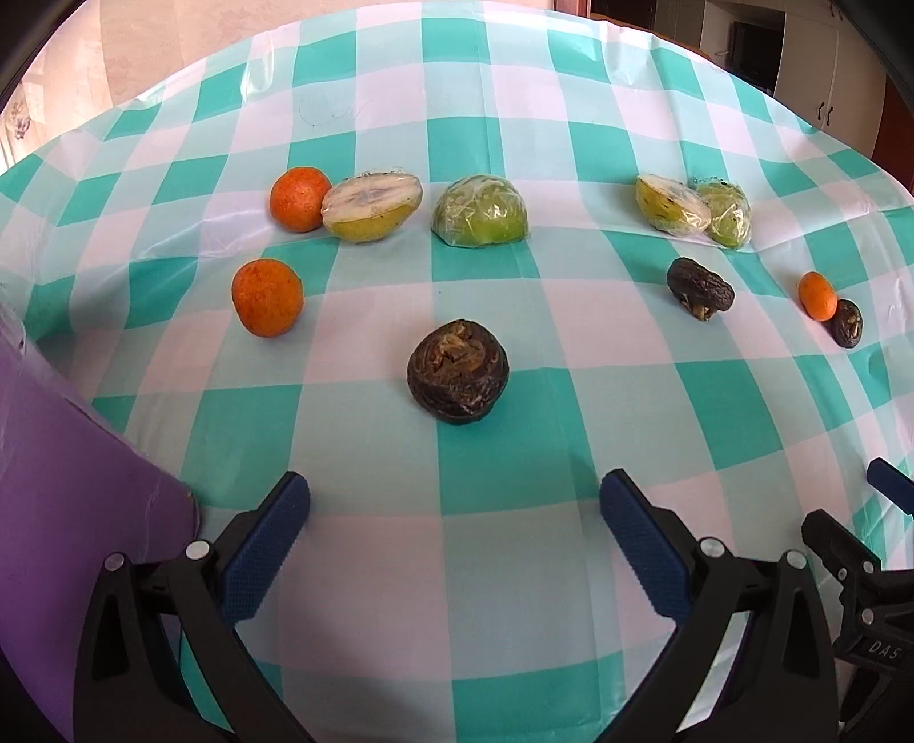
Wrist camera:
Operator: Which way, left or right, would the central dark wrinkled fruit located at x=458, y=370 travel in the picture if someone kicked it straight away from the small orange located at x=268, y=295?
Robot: right
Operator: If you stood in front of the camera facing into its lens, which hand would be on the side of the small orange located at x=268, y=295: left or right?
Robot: right
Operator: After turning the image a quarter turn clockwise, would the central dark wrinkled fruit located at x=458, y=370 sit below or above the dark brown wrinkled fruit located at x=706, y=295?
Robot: above
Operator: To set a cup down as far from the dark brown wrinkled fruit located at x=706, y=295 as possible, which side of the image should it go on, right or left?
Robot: left
